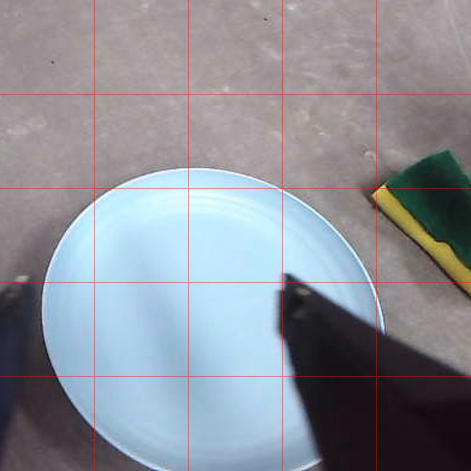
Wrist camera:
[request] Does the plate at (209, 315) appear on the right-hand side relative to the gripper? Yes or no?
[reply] yes
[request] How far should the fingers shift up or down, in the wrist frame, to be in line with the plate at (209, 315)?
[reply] Approximately 12 cm down.
